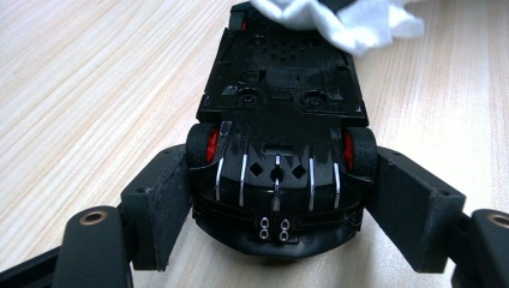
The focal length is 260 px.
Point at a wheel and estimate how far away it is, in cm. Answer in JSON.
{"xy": [204, 132], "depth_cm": 8.4}
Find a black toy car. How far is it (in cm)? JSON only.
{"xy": [281, 144], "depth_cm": 7.9}
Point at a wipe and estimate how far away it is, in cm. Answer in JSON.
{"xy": [361, 27], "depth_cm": 11.9}
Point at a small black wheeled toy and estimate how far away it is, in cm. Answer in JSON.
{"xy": [280, 169], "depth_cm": 7.5}
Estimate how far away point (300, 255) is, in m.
0.078
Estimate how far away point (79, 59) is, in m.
0.204
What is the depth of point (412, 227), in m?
0.069
